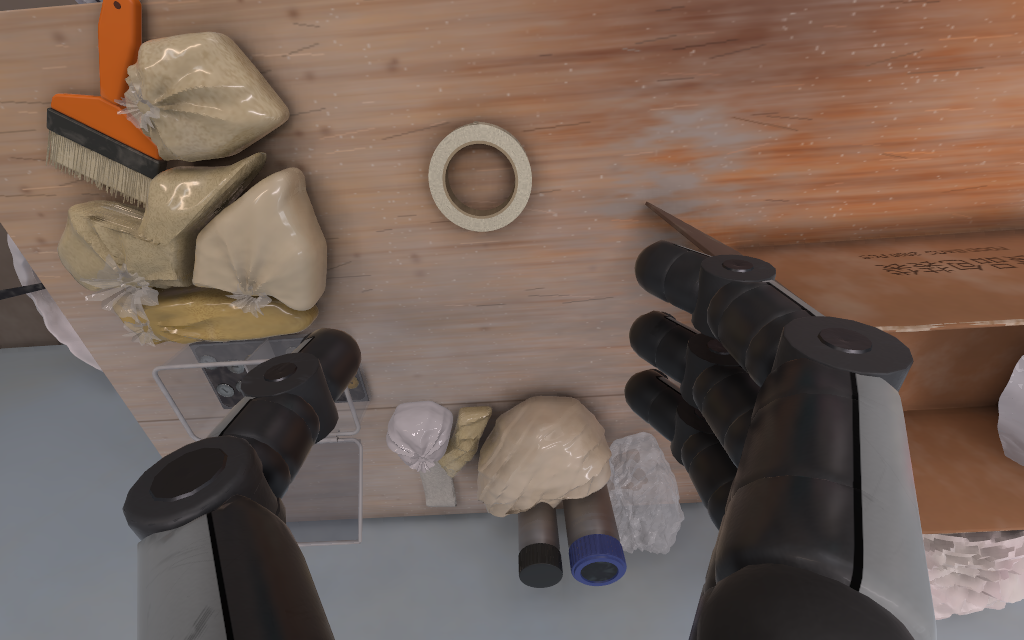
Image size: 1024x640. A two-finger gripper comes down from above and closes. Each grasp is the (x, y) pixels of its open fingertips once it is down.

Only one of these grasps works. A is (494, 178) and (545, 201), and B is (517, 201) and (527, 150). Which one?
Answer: A

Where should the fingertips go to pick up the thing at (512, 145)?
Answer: [[422, 156], [459, 169]]

